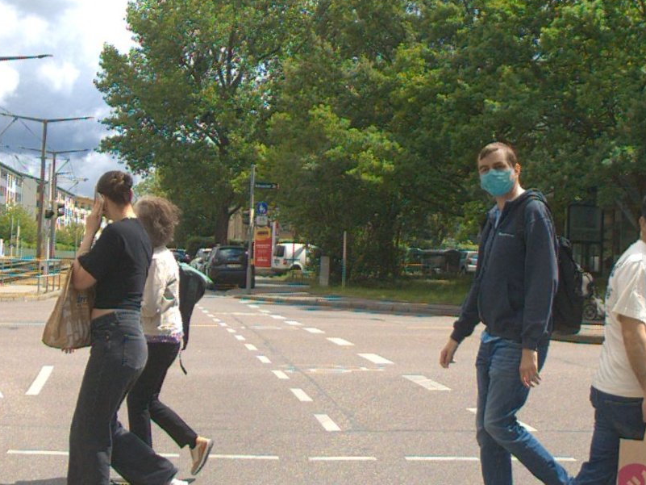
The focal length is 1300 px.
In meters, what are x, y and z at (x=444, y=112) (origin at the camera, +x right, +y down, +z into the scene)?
(3.87, -3.96, 41.92)

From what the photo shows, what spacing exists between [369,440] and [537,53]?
32.7m

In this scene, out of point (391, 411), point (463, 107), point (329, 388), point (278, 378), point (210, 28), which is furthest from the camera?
point (210, 28)

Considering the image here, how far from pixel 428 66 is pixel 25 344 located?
97.1 ft

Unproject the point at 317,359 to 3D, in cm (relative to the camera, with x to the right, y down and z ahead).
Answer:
(-8, 143, 1676)

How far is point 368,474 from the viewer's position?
8.38 metres

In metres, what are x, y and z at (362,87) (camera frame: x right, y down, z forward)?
(1.39, -5.21, 46.16)

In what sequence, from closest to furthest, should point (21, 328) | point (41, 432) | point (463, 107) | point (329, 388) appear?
point (41, 432), point (329, 388), point (21, 328), point (463, 107)

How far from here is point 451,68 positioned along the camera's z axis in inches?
1691

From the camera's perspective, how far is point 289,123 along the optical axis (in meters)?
60.2

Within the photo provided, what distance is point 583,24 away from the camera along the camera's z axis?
1376 inches

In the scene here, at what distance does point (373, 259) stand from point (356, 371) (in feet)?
107

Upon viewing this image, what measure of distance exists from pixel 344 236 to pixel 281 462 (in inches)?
1458

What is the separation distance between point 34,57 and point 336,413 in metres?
51.2

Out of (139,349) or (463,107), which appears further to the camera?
(463,107)

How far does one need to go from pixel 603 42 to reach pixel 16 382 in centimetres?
2491

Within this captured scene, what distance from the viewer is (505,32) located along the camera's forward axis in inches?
1482

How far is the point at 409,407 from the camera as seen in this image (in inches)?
472

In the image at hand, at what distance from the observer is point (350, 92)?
153ft

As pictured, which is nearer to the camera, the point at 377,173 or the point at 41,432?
the point at 41,432

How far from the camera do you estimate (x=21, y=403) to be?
1152cm

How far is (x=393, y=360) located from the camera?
16.8 m

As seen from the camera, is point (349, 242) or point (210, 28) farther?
point (210, 28)
